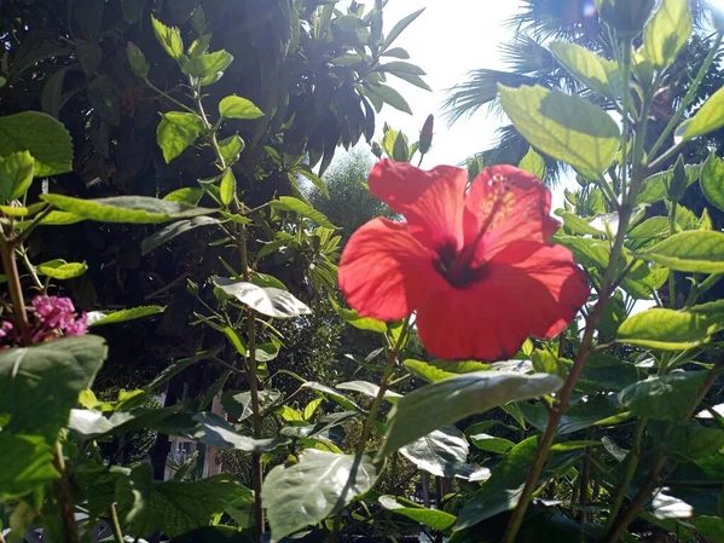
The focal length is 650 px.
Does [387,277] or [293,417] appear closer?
[387,277]

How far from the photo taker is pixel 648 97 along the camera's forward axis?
40 cm

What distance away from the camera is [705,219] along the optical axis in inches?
22.1

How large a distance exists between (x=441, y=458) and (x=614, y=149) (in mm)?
310

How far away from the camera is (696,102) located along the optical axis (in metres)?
6.58

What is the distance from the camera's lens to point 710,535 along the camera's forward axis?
1.68 ft

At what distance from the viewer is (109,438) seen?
56 centimetres

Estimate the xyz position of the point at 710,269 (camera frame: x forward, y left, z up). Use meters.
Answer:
(0.36, -0.20, 0.00)

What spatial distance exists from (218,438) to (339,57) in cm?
167

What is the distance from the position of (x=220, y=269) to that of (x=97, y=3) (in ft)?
2.46

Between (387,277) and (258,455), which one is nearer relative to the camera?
(387,277)

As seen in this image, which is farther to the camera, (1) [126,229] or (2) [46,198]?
(1) [126,229]

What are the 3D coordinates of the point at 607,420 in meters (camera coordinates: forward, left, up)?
(0.44, -0.17, -0.10)

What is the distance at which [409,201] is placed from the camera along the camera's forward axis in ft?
1.42

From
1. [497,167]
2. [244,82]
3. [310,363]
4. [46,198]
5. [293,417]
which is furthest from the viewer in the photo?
[310,363]

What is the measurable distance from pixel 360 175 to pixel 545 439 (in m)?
10.3

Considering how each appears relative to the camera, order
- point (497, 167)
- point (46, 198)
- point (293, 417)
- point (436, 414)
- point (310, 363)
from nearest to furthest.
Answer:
point (436, 414) → point (46, 198) → point (497, 167) → point (293, 417) → point (310, 363)

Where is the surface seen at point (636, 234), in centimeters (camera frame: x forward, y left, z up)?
(54, -23, 3)

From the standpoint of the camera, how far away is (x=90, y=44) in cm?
168

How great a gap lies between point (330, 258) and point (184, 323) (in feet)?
1.62

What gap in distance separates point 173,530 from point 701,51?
6.23 meters

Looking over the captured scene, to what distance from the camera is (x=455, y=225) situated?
0.47 metres

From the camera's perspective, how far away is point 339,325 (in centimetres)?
379
